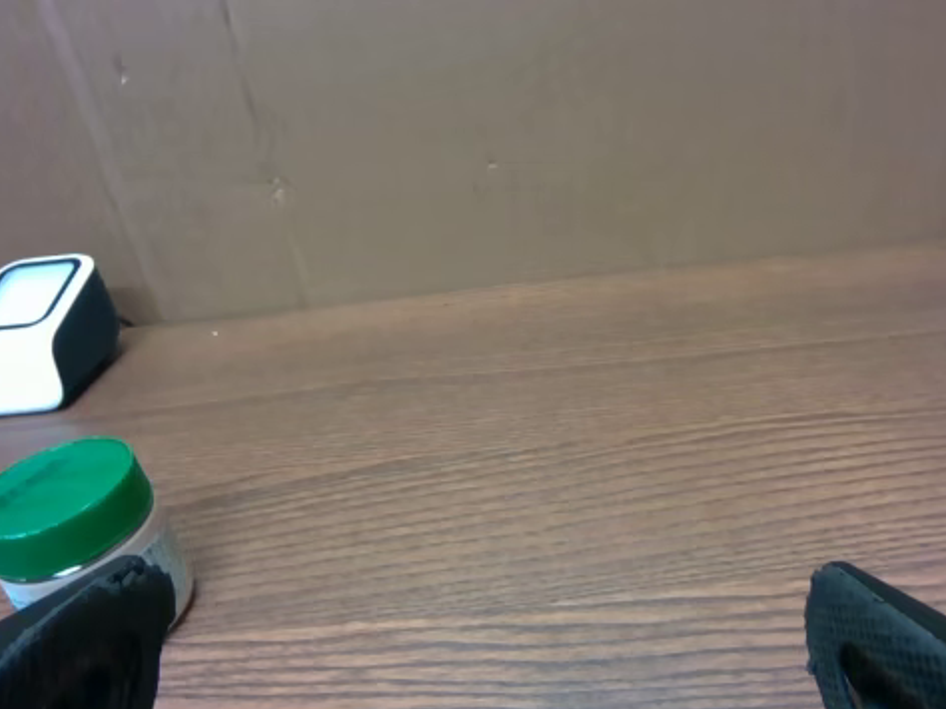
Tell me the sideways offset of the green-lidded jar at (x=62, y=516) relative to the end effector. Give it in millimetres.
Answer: Left: 176 mm
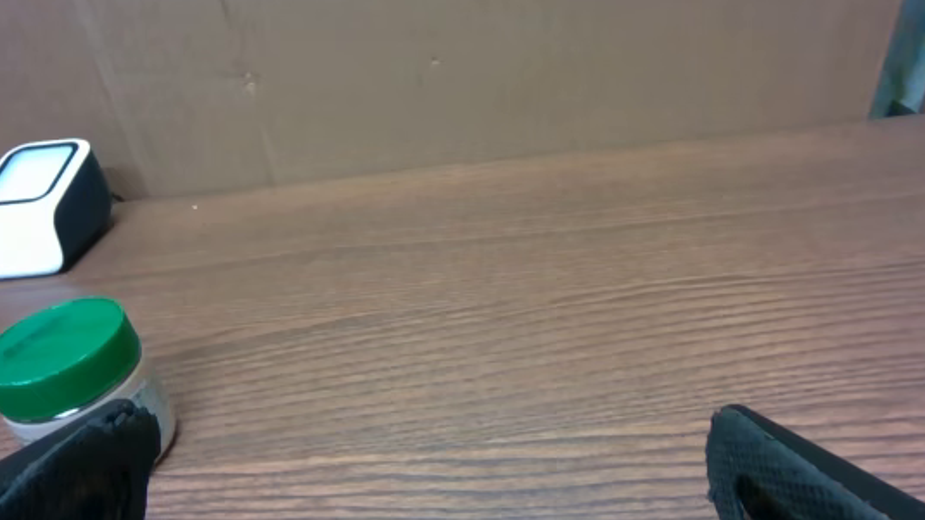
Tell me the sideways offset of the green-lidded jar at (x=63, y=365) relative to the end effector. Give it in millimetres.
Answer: Left: 176 mm
